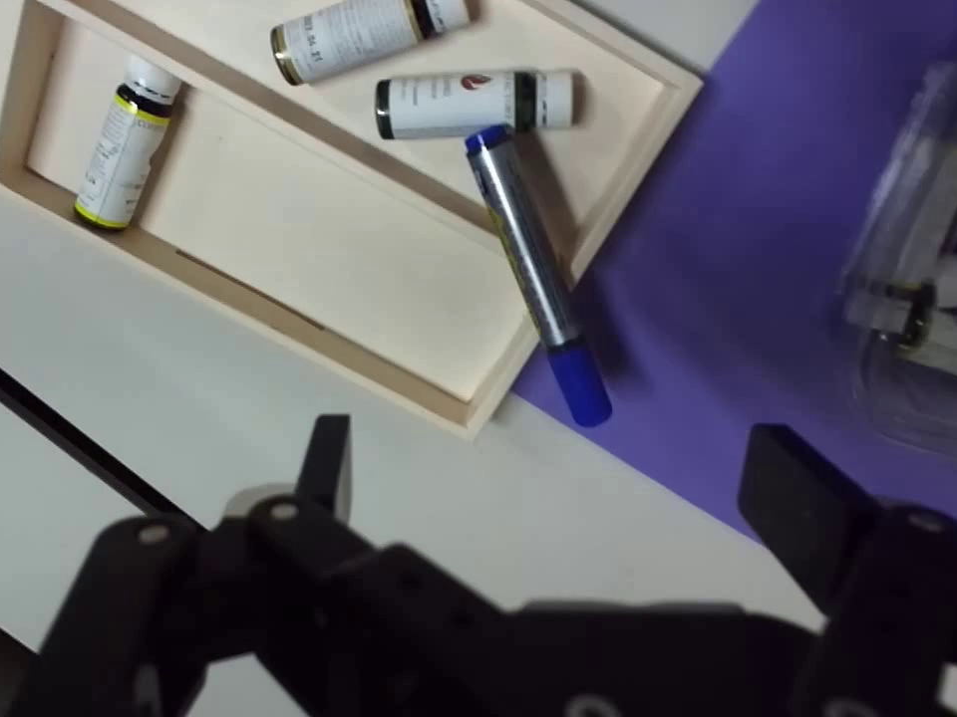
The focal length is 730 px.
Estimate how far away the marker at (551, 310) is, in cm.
29.9
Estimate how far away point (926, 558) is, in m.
0.103
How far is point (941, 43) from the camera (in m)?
0.277
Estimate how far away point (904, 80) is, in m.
0.284
